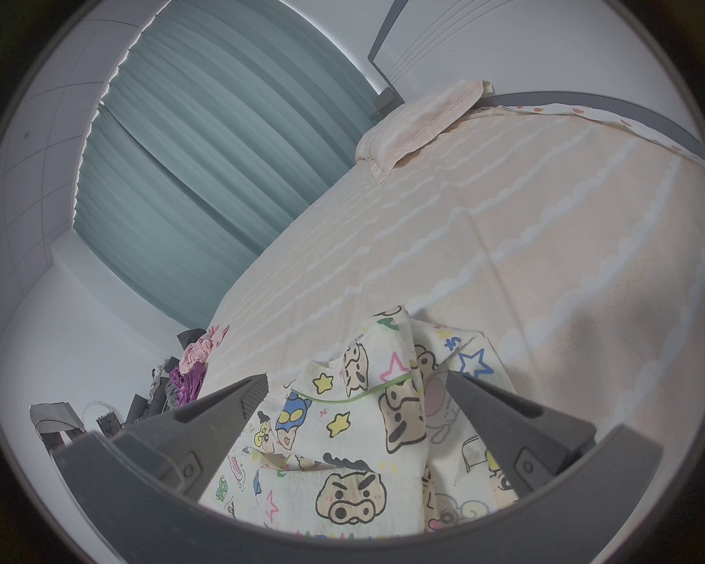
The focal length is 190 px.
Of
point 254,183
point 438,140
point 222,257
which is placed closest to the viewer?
point 438,140

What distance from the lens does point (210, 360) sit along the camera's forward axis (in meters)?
0.618

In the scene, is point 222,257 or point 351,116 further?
point 222,257

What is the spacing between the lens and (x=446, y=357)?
123 mm

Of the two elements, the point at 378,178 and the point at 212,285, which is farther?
the point at 212,285

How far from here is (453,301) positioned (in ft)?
0.499

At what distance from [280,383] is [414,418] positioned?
214 millimetres

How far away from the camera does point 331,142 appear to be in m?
1.174

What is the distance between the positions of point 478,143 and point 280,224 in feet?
4.836

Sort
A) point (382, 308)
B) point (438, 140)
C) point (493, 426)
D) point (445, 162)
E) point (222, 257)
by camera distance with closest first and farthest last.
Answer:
point (493, 426), point (382, 308), point (445, 162), point (438, 140), point (222, 257)

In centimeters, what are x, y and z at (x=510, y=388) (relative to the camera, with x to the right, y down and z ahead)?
(9.3, 6.2, 8.3)

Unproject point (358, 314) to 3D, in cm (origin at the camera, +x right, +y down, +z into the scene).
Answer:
(0.8, 3.9, 22.7)

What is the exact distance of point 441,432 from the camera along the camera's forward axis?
9.7 cm

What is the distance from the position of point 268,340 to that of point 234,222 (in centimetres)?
145.7

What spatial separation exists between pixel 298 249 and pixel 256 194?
1063 millimetres

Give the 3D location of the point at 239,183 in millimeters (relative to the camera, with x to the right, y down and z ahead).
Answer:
(-861, -754, 1229)

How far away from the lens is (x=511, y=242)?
0.468 feet

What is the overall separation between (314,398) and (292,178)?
1480 millimetres

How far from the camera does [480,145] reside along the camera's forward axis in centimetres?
26.9

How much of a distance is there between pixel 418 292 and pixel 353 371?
9.8cm

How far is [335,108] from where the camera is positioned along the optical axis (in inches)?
40.65

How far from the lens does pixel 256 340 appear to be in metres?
0.400

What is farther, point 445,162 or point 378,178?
point 378,178
